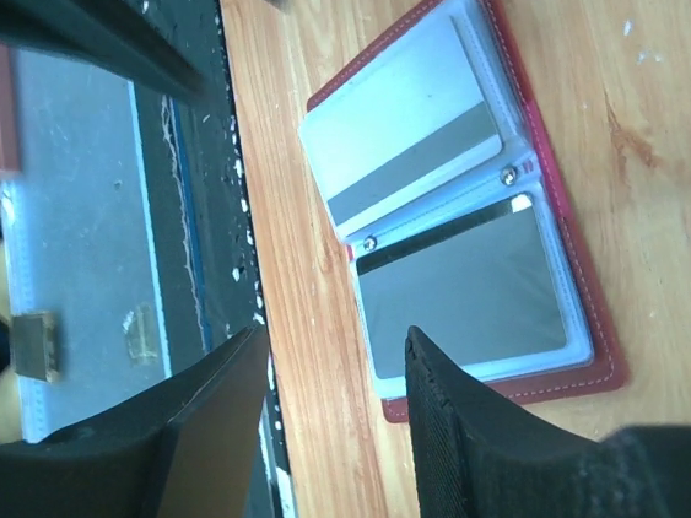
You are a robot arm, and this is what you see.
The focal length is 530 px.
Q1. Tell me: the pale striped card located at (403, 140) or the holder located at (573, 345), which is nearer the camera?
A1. holder

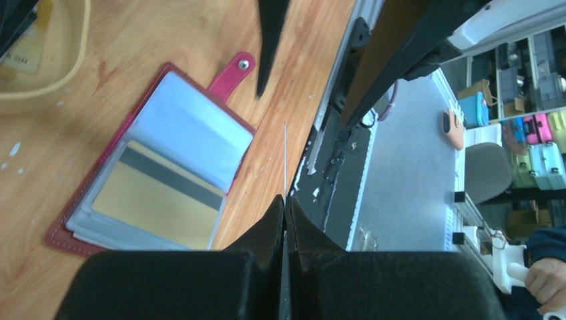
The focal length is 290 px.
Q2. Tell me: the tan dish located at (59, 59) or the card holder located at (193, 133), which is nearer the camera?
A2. tan dish

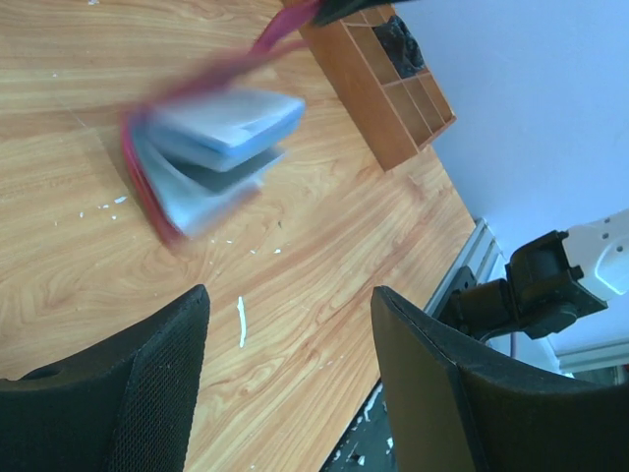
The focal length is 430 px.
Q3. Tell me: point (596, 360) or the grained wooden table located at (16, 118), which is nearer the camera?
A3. grained wooden table located at (16, 118)

